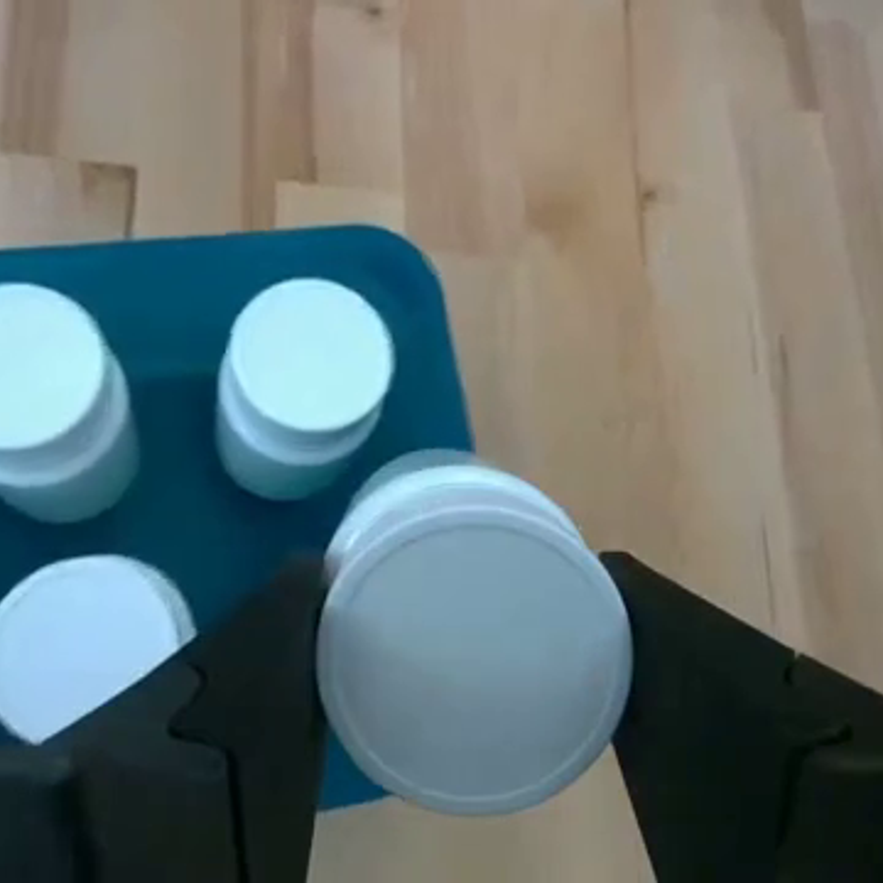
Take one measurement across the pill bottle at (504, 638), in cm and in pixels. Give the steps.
Actual size ≈ 3.5 cm
Endpoints: (322, 617), (632, 653)
Size in pixels = √((632 − 322)² + (653 − 617)²) = 312 px
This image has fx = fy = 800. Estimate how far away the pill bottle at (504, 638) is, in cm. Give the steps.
Distance from the camera = focal length × actual size / size in pixels = 800 × 3.5 / 312 = 9.0 cm
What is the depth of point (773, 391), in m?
0.286
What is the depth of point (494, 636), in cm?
8.8
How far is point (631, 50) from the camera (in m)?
0.310
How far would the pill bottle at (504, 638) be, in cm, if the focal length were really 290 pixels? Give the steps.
Distance from the camera = focal length × actual size / size in pixels = 290 × 3.5 / 312 = 3.3 cm
